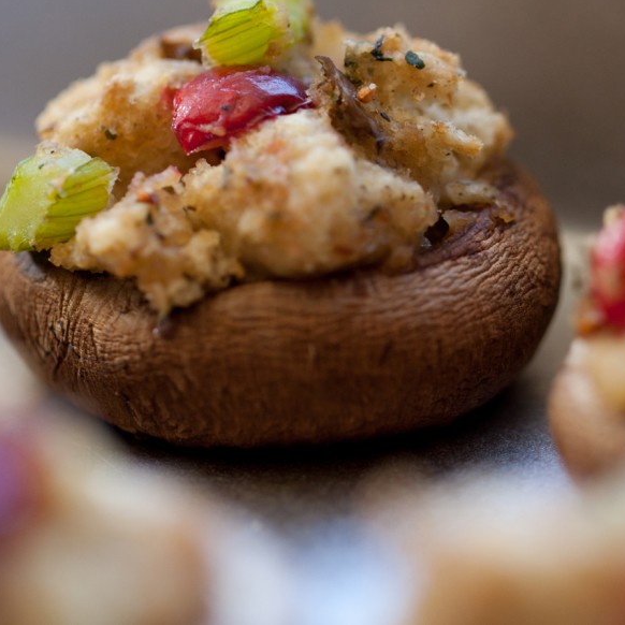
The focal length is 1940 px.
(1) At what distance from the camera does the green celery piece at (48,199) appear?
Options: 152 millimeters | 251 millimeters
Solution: 152 millimeters
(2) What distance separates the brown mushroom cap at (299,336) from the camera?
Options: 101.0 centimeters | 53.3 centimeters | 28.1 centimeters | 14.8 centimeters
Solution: 14.8 centimeters
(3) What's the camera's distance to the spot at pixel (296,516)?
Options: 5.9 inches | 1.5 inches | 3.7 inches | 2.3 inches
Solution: 5.9 inches
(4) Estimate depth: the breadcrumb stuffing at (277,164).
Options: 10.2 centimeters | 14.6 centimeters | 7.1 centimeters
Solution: 14.6 centimeters
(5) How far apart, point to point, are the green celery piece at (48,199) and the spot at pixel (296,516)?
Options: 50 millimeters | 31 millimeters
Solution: 31 millimeters
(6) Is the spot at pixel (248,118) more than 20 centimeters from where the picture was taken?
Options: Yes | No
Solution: No
